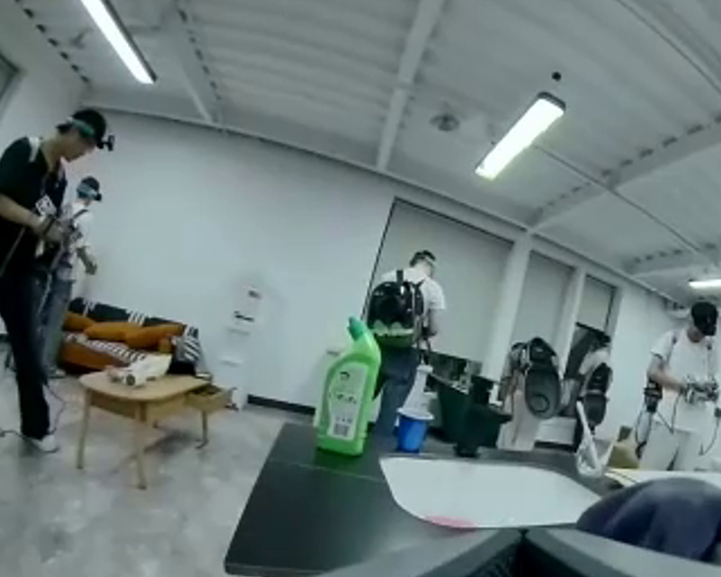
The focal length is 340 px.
Question: Say the depth of pixel (372, 188).
(A) 107 cm (B) 788 cm (C) 209 cm (D) 406 cm
Answer: D

Question: Depth to pixel (568, 255), please.
(A) 662 cm (B) 409 cm
Answer: B

Question: Let me know the depth of pixel (632, 364).
(A) 375 cm (B) 650 cm (C) 1125 cm
Answer: A

Question: Give me the range from the camera to pixel (235, 379).
(A) 729 cm (B) 164 cm (C) 1538 cm (D) 345 cm
Answer: D

Question: Q: distance between pixel (372, 188) and pixel (593, 235)?
(A) 602 cm (B) 277 cm (C) 409 cm
Answer: B

Question: So how far away from us is pixel (593, 235) in this picture?
(A) 217 cm (B) 621 cm (C) 367 cm (D) 128 cm
Answer: C

Question: Please determine how far apart pixel (568, 255) and pixel (632, 364) are.
(A) 106 cm (B) 58 cm (C) 192 cm
Answer: C

